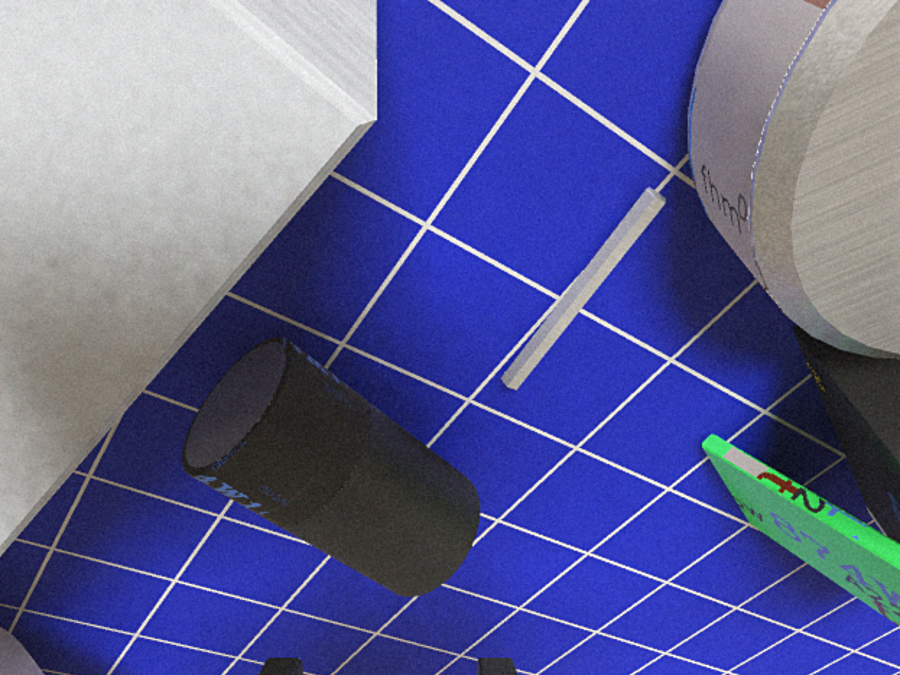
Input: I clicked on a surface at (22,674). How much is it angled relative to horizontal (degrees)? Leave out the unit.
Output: 47
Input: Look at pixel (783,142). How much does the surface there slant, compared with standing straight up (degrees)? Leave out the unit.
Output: 45
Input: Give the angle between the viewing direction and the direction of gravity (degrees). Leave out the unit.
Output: 38
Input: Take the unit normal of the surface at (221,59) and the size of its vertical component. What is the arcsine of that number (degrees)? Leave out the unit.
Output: 90
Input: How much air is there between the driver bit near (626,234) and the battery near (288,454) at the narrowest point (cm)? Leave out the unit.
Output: 2
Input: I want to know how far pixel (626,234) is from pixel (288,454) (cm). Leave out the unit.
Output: 8
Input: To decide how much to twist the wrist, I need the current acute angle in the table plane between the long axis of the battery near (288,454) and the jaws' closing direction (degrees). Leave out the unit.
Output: 50
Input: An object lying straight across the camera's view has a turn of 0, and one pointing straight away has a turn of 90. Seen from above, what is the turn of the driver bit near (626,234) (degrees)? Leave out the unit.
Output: 61
